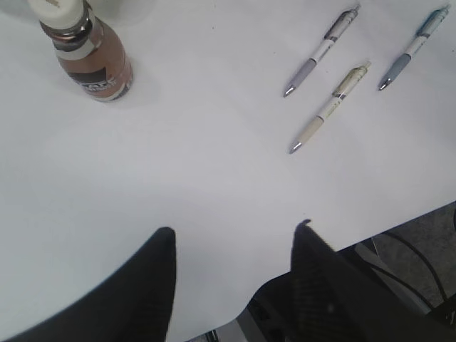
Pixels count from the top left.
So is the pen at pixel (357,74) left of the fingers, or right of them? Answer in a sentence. In the photo, the pen at pixel (357,74) is found to the right of the gripper.
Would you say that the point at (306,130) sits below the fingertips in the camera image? No.
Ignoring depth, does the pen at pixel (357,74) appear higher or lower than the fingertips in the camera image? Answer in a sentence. In the camera image, the pen at pixel (357,74) appears higher than the fingertips.
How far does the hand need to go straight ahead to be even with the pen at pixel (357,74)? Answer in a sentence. Moving straight along its axis, the tool tip reaches the level of the pen at pixel (357,74) after 32.7 cm.
